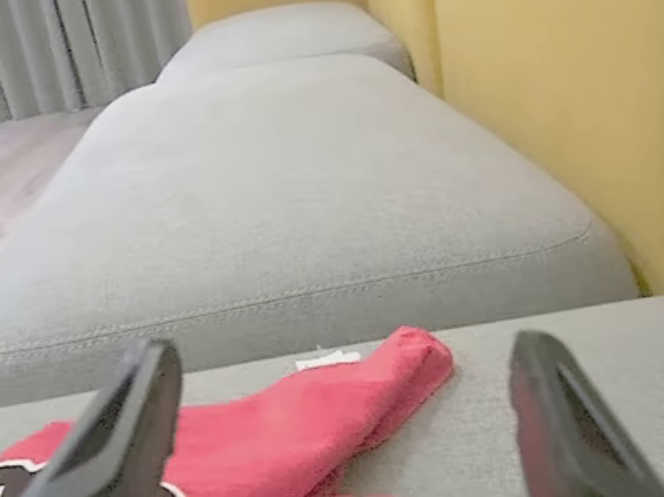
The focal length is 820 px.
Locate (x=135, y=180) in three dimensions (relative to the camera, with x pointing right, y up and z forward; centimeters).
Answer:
(-20.1, 6.9, 84.8)

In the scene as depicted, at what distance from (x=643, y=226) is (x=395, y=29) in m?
1.432

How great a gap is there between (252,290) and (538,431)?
1.742 feet

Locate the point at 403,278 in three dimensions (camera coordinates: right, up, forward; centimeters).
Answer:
(5.4, -2.3, 61.7)

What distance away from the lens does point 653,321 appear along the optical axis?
1.390ft

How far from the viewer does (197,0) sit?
2.804 meters

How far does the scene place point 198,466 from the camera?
0.899ft

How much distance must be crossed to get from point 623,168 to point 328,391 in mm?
456

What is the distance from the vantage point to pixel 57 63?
357.6 cm

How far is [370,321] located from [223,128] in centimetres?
46.8

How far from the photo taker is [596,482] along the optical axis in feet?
0.263

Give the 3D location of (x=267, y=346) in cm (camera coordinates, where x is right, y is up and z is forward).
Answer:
(-4.8, -7.3, 60.0)

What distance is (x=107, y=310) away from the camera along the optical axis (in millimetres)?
616

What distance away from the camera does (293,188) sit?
0.745 meters

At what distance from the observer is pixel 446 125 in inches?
36.66

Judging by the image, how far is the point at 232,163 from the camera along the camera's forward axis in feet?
2.771

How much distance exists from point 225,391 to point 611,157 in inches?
17.54

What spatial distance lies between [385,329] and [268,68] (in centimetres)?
90.8
